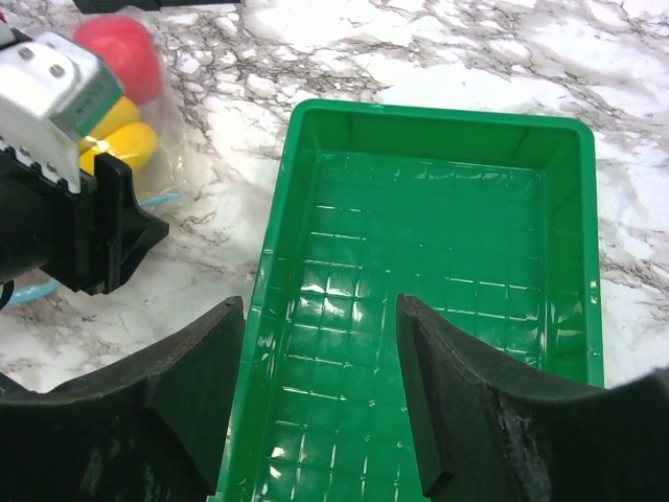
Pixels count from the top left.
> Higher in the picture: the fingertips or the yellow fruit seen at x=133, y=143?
the yellow fruit seen at x=133, y=143
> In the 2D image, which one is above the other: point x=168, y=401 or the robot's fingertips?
the robot's fingertips
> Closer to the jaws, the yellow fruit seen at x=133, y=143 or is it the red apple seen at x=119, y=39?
the yellow fruit
